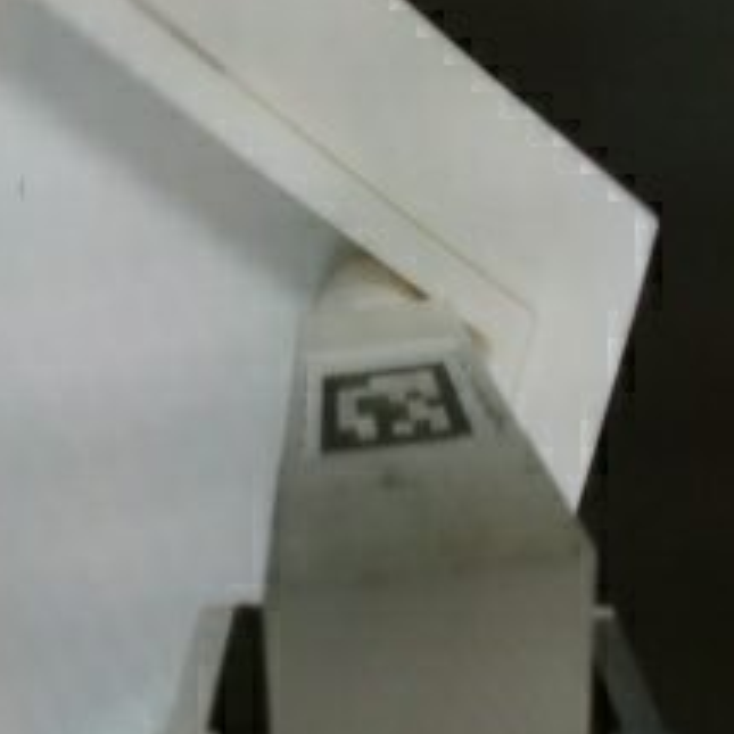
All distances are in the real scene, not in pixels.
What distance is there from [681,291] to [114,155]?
5.78 inches

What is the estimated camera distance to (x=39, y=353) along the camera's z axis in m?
0.130

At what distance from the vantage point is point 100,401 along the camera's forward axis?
13.3 centimetres

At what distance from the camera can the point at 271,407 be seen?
0.138 m

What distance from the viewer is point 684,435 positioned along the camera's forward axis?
0.155 metres

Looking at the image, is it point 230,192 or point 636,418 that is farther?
point 636,418

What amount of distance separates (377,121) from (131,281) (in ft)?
0.214

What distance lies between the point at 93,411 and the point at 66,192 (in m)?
0.030

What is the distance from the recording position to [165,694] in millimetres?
147

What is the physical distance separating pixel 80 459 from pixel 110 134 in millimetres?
46

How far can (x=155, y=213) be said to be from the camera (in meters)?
0.128

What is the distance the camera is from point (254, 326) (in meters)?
0.134

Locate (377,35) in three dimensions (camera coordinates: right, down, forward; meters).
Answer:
(0.002, -0.036, 0.103)

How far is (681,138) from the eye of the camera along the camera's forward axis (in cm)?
14.1

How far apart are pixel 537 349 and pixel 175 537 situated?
0.307 feet

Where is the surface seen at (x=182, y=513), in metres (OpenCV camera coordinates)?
(-0.048, 0.021, 0.140)

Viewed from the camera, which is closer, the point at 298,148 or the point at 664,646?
the point at 298,148

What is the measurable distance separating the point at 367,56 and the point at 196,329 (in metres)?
0.059

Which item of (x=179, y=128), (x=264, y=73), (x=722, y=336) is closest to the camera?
(x=264, y=73)

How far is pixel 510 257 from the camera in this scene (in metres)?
0.113

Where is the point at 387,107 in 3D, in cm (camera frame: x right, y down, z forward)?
(0.4, -2.9, 10.5)

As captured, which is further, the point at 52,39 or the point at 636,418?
the point at 636,418

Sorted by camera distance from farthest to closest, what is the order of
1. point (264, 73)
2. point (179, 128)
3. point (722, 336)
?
point (722, 336) > point (179, 128) > point (264, 73)
